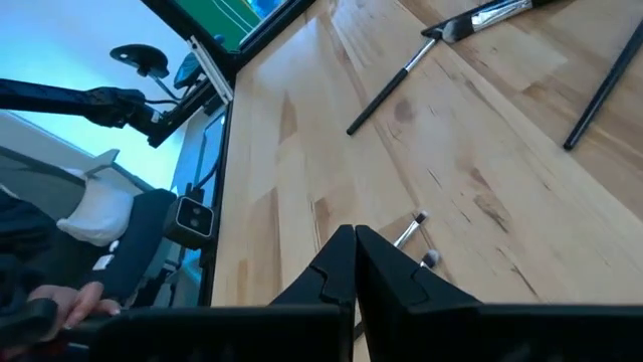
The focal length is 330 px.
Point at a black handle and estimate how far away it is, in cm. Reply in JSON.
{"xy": [403, 73], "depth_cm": 31.7}
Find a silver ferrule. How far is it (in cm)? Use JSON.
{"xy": [480, 19], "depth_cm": 28.1}
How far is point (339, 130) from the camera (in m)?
0.340
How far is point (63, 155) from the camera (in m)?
2.010
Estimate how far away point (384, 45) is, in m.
0.375
